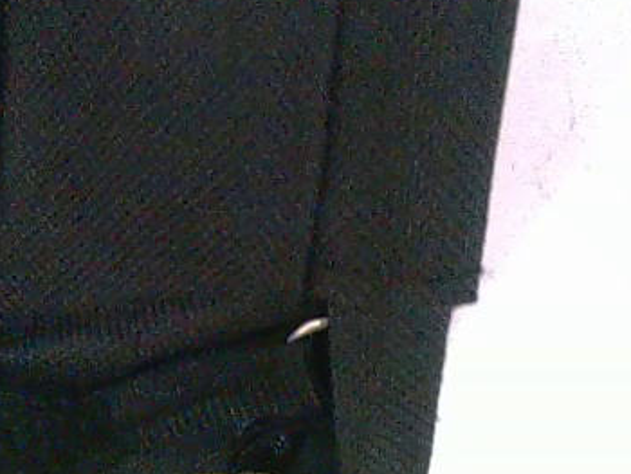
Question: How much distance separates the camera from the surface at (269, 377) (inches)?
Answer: About 4.6 in

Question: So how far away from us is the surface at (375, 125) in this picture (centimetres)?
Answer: About 11.6 cm

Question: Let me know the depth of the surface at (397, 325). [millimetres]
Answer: About 122 mm

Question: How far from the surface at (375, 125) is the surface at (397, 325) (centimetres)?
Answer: About 3.4 cm

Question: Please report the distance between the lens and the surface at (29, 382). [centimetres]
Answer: About 10.7 cm

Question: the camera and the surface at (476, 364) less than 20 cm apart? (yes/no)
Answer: Yes

